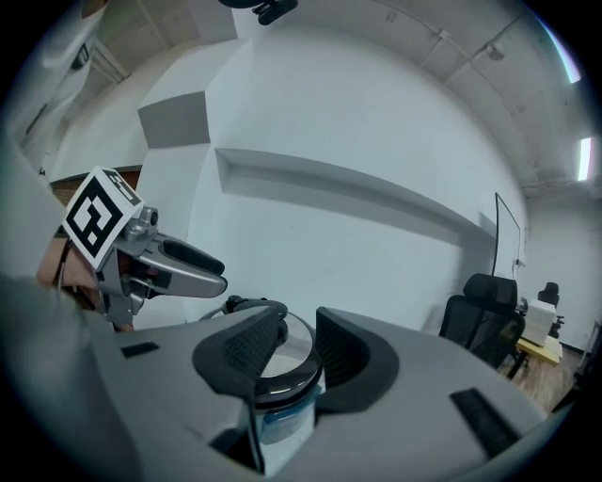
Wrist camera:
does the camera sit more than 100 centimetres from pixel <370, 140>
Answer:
Nope.
